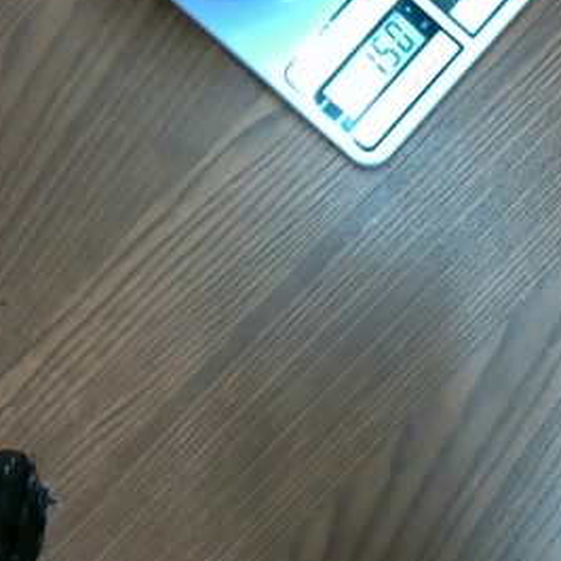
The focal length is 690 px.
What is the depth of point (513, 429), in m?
0.33
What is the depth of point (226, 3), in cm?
32.1
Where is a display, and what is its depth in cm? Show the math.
Position in the image: (389, 47)
Endpoints: (337, 106), (412, 23)
Size in pixels = √((412 - 337)² + (106 - 23)²) = 112 px
Actual size ≈ 5.3 cm
Distance from the camera = focal length · actual size / size in pixels = 690 · 5.3 / 112 = 32.7 cm
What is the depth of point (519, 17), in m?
0.34
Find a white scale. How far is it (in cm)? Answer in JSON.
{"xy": [361, 13], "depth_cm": 32.1}
